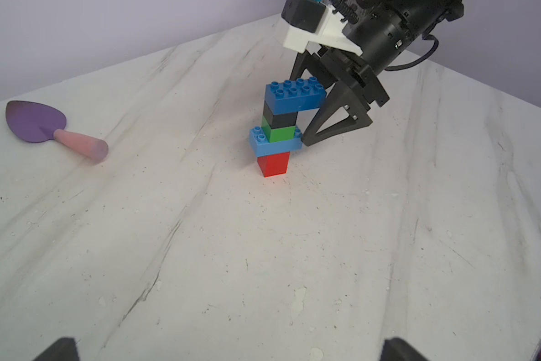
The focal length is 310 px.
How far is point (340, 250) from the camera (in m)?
0.355
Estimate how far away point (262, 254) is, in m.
0.348
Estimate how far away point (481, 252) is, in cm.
36.0
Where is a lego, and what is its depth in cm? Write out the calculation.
Location: (291, 96)
Edge pixels: (265, 99), (325, 91)
Size in the image = √((325 − 265)² + (99 − 91)²) = 61 px
True size ≈ 7.1 cm
Distance from the camera = focal length × true size / size in the image = 310 × 7.1 / 61 = 36.1 cm
